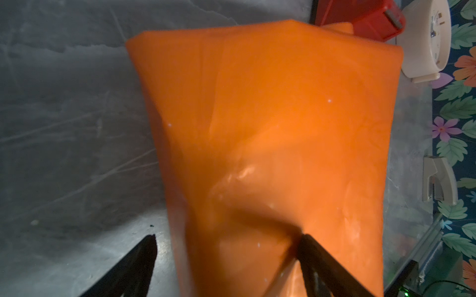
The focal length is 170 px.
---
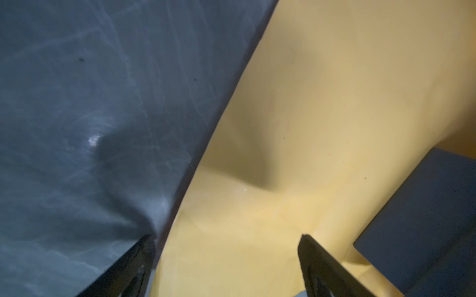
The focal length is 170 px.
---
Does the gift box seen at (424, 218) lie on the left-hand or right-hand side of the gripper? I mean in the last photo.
Right
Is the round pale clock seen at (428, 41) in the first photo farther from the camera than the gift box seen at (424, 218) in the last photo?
Yes
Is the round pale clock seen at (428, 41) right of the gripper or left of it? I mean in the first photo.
Right
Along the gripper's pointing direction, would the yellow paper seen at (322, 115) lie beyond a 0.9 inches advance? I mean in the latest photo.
Yes
